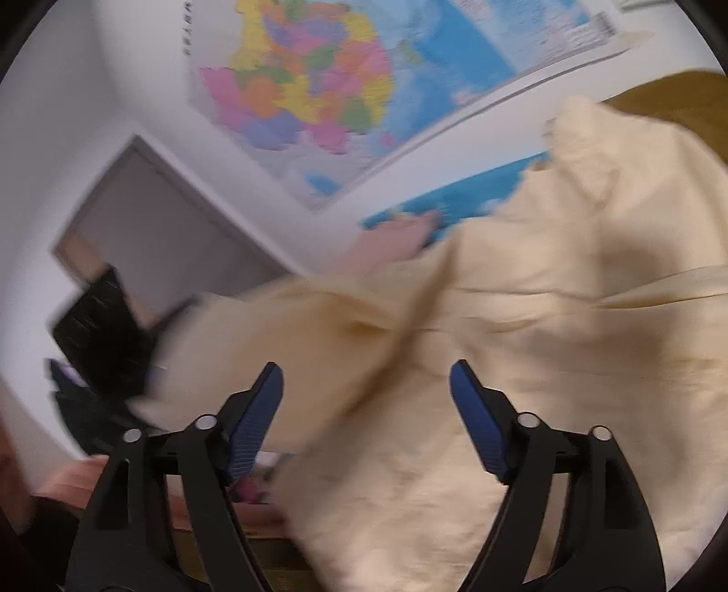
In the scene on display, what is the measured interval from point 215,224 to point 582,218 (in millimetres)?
1667

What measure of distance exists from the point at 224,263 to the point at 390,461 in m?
1.515

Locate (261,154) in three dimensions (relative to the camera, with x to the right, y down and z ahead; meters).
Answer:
(-0.310, -0.411, 0.722)

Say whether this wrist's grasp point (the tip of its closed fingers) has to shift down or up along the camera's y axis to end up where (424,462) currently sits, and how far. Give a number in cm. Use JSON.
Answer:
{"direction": "down", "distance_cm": 10.1}

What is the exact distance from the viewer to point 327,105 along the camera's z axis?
1.392 feet

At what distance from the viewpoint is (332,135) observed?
496 mm

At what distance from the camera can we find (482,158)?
1.148 feet

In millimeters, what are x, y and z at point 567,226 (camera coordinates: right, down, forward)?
(176, -57, 192)

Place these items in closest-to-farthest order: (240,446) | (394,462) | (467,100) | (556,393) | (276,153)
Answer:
1. (240,446)
2. (556,393)
3. (394,462)
4. (467,100)
5. (276,153)

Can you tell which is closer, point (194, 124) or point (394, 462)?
point (394, 462)

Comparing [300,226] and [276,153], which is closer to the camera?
[276,153]

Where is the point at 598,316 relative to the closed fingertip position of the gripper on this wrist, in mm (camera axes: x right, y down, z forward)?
(165, -19, 18)

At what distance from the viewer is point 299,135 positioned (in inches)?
21.68

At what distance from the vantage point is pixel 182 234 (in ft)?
4.344

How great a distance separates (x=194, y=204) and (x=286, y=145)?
1.110m

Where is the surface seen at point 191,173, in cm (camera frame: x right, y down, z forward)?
(-104.0, -70.5, 132.6)

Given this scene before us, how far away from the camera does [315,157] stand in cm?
59.4

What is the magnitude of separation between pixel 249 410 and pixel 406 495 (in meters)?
0.175

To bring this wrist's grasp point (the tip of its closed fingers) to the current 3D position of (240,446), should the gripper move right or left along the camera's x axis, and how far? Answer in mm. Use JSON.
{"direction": "left", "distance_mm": 41}

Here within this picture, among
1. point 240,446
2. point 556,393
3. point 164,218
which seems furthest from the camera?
point 164,218

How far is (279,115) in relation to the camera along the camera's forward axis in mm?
518

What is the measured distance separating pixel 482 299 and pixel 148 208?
173.9 cm

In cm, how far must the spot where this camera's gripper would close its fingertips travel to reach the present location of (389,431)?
14.2

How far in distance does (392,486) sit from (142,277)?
1.634 metres

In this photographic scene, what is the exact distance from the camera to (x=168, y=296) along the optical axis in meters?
1.275

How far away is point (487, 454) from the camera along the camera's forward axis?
0.076 metres

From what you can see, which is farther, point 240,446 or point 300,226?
point 300,226
